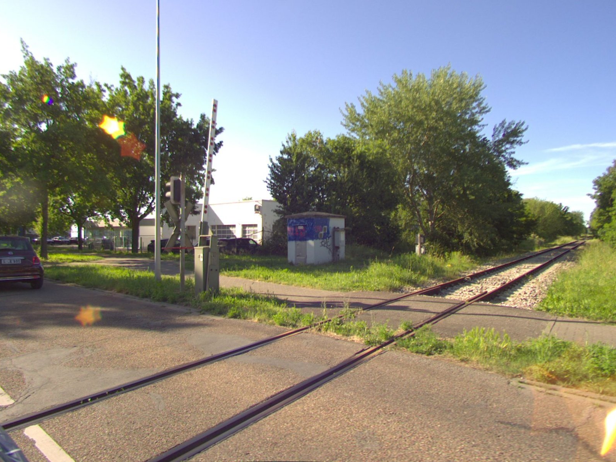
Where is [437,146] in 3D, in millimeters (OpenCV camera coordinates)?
(10452, -6634, 31817)

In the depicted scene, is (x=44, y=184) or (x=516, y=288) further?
(x=44, y=184)

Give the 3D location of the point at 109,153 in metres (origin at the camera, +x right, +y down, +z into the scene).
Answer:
(-11.56, -4.42, 21.70)

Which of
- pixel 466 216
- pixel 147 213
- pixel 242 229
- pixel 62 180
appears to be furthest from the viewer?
pixel 242 229

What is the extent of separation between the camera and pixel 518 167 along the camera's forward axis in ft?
123

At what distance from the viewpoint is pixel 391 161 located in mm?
29712

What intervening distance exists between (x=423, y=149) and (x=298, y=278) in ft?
89.2

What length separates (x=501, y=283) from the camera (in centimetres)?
1366

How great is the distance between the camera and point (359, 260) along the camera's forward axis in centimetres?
2043

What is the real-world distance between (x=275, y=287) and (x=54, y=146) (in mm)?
14931

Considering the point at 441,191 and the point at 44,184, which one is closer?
the point at 44,184

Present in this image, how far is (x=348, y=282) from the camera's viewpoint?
37.9 feet

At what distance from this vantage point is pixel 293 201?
89.0 ft

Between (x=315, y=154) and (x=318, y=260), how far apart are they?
464 inches

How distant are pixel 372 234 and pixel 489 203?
1393cm

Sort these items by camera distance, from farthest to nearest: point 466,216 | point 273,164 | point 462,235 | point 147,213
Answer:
point 462,235
point 466,216
point 147,213
point 273,164

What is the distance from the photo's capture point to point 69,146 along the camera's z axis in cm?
1960

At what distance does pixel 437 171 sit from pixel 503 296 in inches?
1047

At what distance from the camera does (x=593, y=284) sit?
9101 millimetres

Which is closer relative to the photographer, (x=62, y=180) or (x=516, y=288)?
(x=516, y=288)

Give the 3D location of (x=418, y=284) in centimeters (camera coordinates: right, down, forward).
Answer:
(354, 168, 1258)

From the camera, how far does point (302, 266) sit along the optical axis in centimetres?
1740

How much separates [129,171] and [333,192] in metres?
13.8
